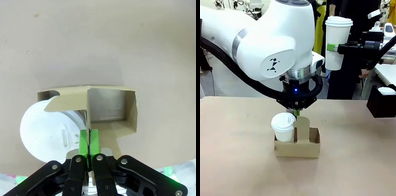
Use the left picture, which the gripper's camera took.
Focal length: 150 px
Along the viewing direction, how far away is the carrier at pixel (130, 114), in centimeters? 34 centimeters from the camera.
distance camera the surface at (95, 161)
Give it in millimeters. It's roughly 109 millimeters from the lens.
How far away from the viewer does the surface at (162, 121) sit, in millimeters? 375 millimeters from the camera.
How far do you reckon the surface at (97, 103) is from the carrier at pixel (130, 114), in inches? approx 3 inches
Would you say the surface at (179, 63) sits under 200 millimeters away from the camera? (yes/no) no
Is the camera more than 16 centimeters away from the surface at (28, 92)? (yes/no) yes
